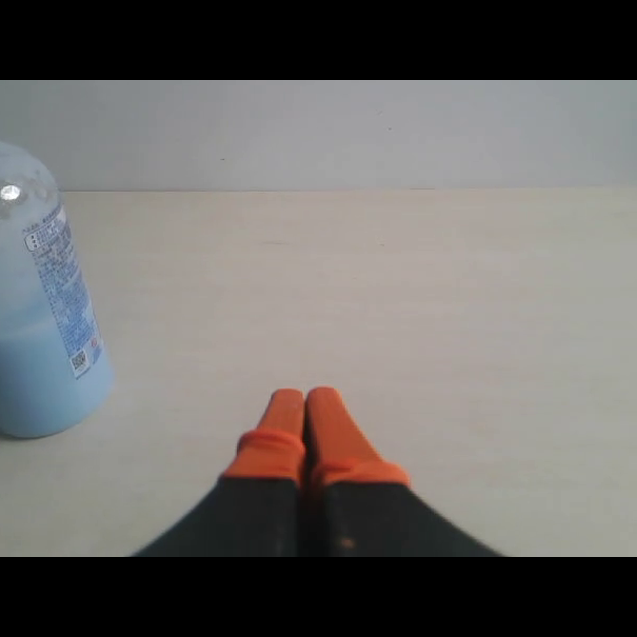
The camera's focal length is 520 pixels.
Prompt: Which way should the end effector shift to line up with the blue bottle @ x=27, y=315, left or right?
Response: Left.

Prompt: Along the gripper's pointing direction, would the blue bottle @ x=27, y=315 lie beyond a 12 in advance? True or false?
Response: false

